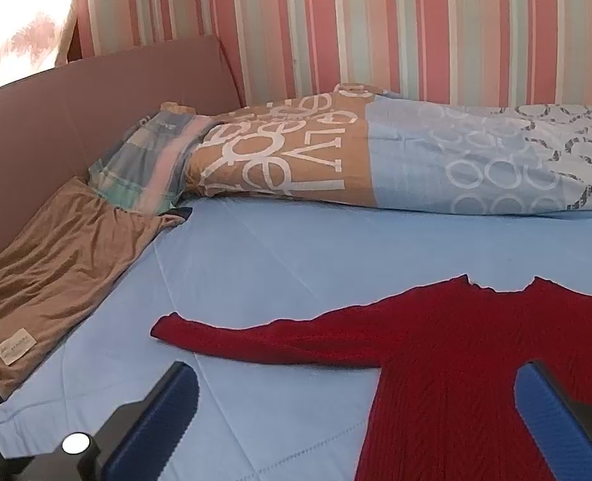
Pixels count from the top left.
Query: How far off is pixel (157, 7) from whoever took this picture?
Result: 1.471 m
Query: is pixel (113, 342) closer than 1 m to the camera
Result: yes
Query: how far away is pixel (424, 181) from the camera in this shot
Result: 0.898 m
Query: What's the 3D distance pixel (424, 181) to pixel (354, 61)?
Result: 1.077 m
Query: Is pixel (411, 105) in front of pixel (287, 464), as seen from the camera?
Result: no
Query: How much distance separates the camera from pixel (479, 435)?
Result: 0.385 m
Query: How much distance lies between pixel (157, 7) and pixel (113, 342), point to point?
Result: 1.532 m
